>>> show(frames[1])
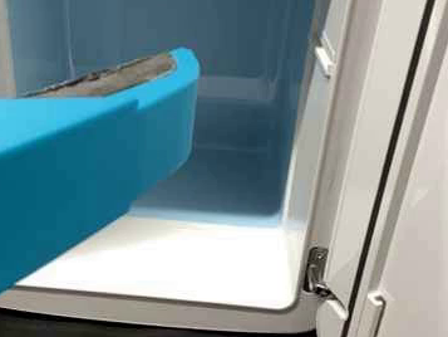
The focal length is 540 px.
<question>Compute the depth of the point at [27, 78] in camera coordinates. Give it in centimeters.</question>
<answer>Maybe 40.2 centimetres.</answer>
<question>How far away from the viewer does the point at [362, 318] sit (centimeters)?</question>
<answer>It's about 30.3 centimetres away.</answer>
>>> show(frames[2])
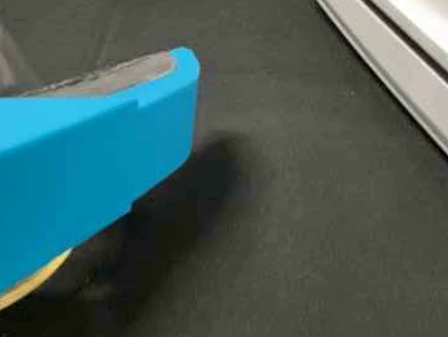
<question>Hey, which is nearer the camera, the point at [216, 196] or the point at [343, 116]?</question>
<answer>The point at [216, 196] is nearer.</answer>
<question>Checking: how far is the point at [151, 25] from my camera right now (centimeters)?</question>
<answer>It's about 24.8 centimetres away.</answer>
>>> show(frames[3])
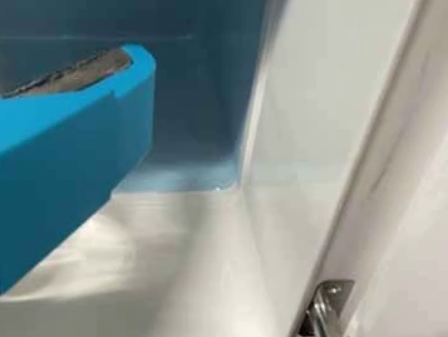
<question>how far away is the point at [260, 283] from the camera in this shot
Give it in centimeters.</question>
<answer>That's 21.6 centimetres.</answer>
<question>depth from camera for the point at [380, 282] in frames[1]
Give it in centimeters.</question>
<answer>It's roughly 29.3 centimetres from the lens.</answer>
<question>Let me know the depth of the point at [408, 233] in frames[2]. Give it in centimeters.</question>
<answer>The depth is 18.1 centimetres.</answer>
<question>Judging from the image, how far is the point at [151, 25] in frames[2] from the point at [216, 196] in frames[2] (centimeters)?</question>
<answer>About 10.3 centimetres.</answer>
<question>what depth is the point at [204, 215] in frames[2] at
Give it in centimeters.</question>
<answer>Roughly 18.0 centimetres from the viewpoint.</answer>
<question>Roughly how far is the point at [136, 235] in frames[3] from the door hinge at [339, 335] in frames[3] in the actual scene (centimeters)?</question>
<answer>About 9.6 centimetres apart.</answer>
